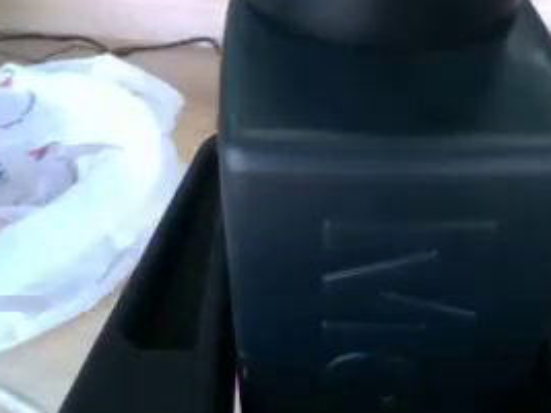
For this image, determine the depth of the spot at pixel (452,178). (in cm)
6.1 centimeters

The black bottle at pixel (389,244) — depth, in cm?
6.7 centimeters

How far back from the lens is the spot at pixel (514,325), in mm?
74 millimeters

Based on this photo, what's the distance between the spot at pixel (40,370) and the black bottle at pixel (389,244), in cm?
42.9 centimeters

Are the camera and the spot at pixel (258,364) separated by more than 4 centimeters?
yep

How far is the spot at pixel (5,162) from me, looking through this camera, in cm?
65.6 centimeters

